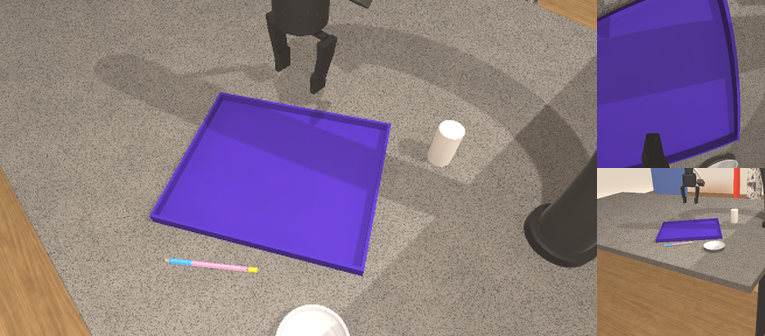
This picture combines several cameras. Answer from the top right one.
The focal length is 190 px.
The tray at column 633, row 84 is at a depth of 23.1 cm.
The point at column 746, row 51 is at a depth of 25.3 cm.
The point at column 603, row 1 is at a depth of 17.0 cm.
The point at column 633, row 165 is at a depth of 33.0 cm.
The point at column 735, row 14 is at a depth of 21.9 cm.
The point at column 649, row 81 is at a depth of 23.5 cm.
